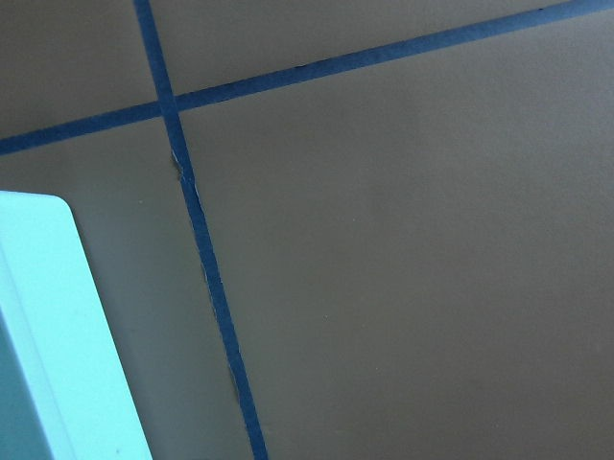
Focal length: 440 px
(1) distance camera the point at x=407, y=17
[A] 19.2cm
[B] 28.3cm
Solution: B
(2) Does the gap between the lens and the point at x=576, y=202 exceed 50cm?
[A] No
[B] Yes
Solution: A
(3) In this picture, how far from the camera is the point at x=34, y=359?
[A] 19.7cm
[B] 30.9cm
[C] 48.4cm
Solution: A
